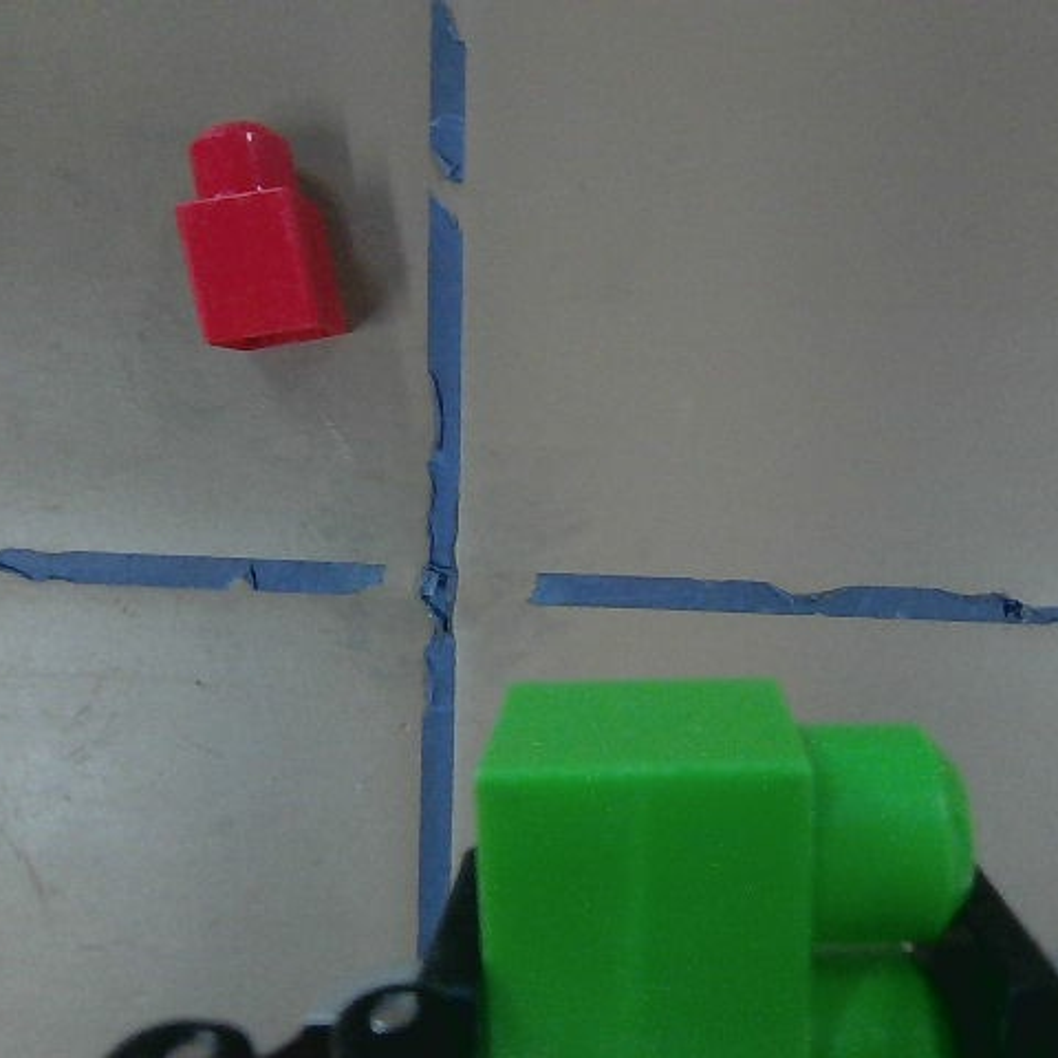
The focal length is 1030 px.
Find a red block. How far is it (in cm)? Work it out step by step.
Location: (254, 232)
Edge pixels: (229, 125), (278, 342)
Apparent size = √((278 − 229)² + (342 − 125)²) = 222 px
Actual size ≈ 5.8 cm
Distance = focal length × actual size / apparent size = 1030 × 5.8 / 222 = 26.9 cm
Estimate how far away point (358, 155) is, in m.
0.297
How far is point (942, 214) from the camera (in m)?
0.303
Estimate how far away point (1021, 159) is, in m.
0.301
